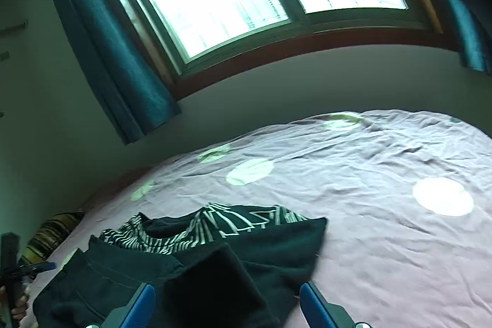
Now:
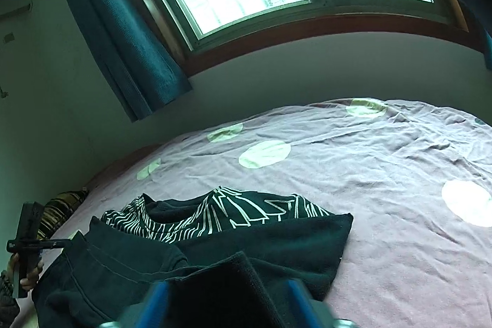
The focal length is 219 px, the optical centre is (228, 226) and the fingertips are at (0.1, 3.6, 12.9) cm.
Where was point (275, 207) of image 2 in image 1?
[259, 217]
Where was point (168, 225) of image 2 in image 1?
[164, 240]
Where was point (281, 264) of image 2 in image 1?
[265, 263]
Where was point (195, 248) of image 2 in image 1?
[189, 257]
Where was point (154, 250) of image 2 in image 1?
[152, 261]
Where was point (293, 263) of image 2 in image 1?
[276, 262]
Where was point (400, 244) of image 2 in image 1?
[372, 239]
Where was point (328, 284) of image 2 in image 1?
[307, 277]
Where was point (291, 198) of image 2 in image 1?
[273, 209]
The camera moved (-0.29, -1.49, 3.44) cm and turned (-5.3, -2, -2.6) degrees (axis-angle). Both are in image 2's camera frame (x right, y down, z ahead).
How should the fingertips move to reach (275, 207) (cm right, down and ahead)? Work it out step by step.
In image 1: (259, 217)
Lens distortion: small
Corrected for the turn = (259, 217) rotated by (5.3, 2, 2.6) degrees = (268, 198)
Disparity in y = 198 - 207 = -9 px, too small to triangulate
Depth ≈ 26.5 cm
Right of the camera ≈ 5.9 cm
Down from the camera ≈ -2.3 cm
Offset = (right, down, depth) - fingertips = (5.9, -2.3, 26.5) - (0.1, 3.6, 12.9) = (5.8, -5.9, 13.6) cm
Is that point where the fingertips would close? no
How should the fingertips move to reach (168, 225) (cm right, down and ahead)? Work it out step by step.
In image 1: (164, 240)
Lens distortion: small
Corrected for the turn = (164, 240) rotated by (5.3, 2, 2.6) degrees = (172, 217)
Disparity in y = 217 - 225 = -8 px, too small to triangulate
Depth ≈ 35.2 cm
Right of the camera ≈ -9.8 cm
Down from the camera ≈ -0.1 cm
Offset = (right, down, depth) - fingertips = (-9.8, -0.1, 35.2) - (0.1, 3.6, 12.9) = (-9.9, -3.7, 22.3) cm
Is that point where the fingertips would close? no
